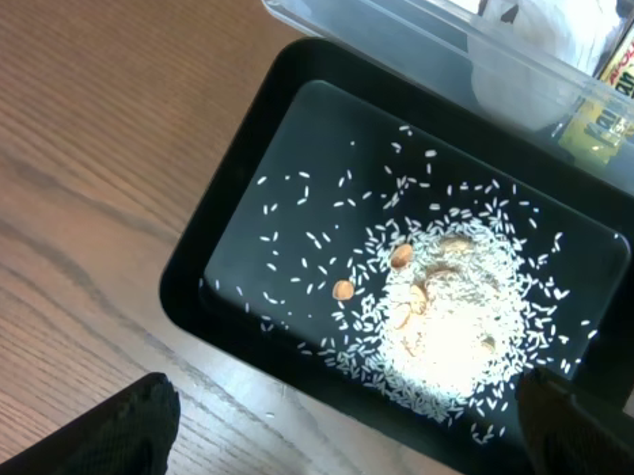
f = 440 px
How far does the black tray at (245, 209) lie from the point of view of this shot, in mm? 293 mm.
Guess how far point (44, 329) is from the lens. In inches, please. 11.8 in.
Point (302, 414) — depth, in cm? 29.1 cm.
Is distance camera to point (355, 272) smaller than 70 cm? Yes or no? Yes.
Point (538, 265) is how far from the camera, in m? 0.281 m.
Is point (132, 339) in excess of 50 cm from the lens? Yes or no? No.
